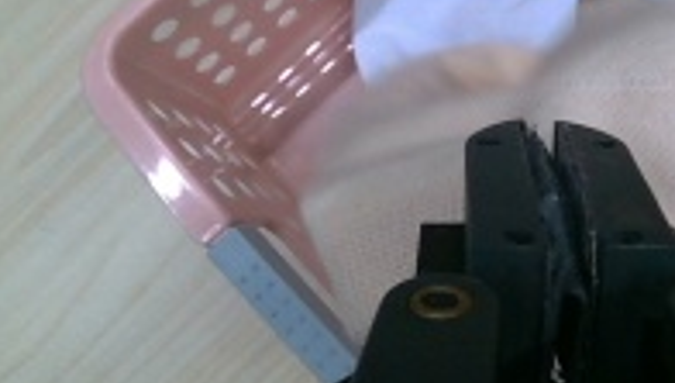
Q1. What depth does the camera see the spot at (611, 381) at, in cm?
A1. 7.8

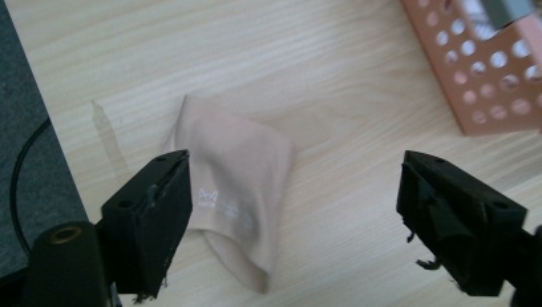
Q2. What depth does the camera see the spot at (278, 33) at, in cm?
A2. 21.3

